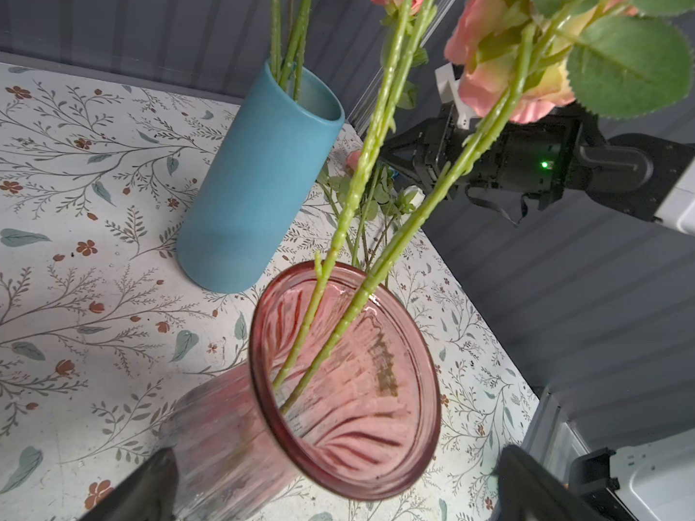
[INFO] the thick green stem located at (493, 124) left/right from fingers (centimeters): right 6.7
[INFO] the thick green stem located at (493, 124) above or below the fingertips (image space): above
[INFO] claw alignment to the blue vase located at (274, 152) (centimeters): left 4.7 / up 5.6
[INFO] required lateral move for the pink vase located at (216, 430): left
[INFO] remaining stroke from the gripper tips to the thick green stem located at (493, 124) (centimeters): 9.1
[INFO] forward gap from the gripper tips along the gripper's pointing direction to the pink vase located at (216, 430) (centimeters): 6.9
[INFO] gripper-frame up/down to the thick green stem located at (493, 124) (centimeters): up 8.0
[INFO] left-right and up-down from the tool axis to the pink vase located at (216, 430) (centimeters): left 7.0 / down 7.2
